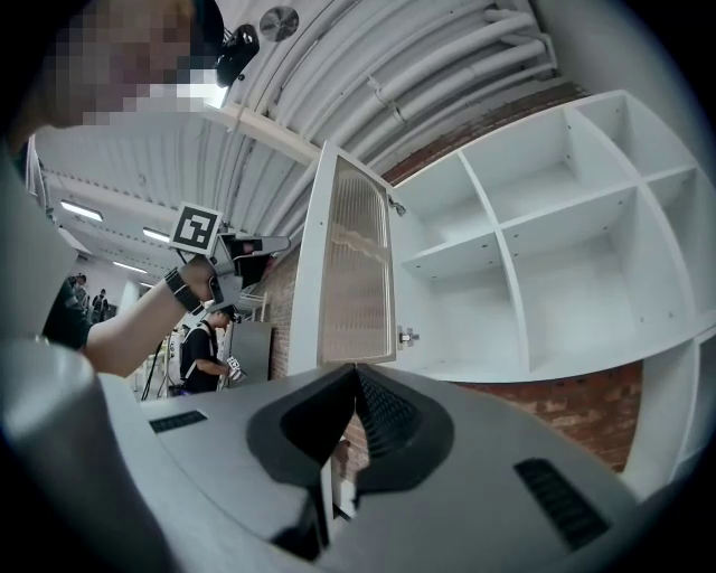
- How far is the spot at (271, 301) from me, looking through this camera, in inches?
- Its depth is about 96.8 inches.
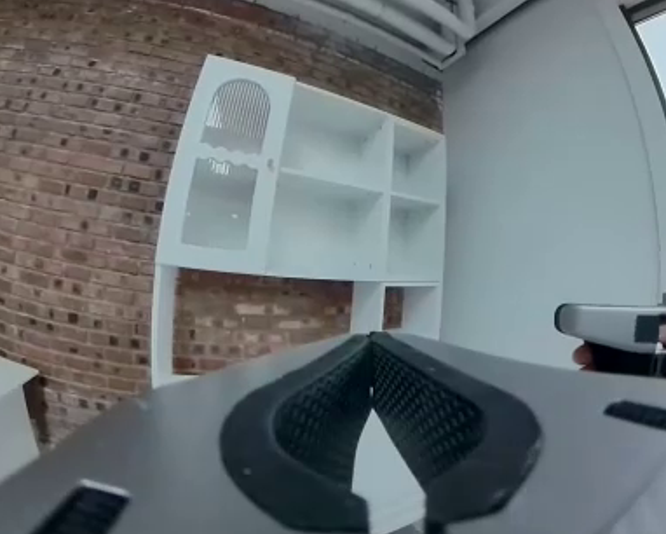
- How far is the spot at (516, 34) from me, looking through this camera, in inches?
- Its depth is about 32.5 inches.
